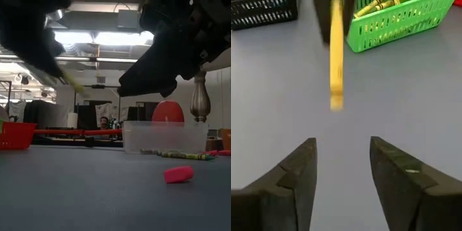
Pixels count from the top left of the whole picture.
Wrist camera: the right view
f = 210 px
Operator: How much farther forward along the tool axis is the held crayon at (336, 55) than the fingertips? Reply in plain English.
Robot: Measured along the approach axis, the fingertips are short of the held crayon at (336, 55) by 1.6 in.
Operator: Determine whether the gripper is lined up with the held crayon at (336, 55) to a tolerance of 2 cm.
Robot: No.
